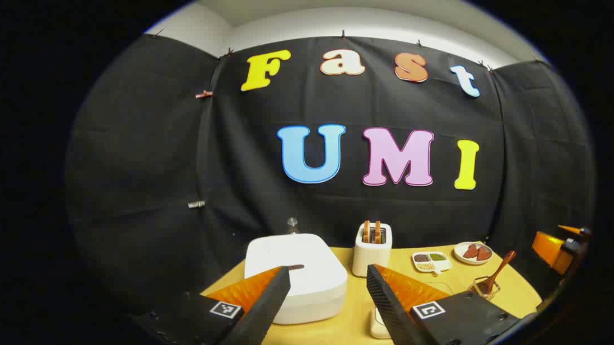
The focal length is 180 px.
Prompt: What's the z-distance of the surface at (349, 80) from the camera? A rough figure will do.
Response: It's about 77 cm away.

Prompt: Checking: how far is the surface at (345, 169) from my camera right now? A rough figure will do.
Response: Depth: 78 cm.

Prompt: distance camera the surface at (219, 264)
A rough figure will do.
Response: Roughly 85 cm.

